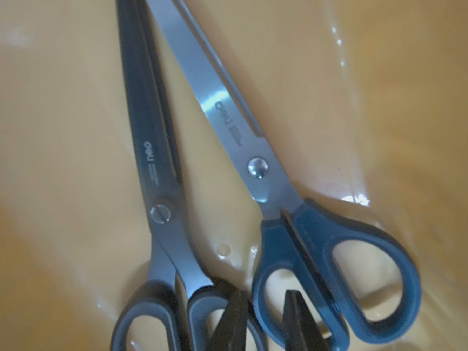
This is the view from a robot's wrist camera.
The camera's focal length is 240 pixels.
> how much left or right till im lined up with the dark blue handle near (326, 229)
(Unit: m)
right by 0.022 m
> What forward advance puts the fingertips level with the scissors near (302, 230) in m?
0.010 m
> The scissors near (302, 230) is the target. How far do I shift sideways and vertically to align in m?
right by 0.013 m / up by 0.023 m
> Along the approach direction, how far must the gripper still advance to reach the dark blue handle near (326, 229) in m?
0.009 m
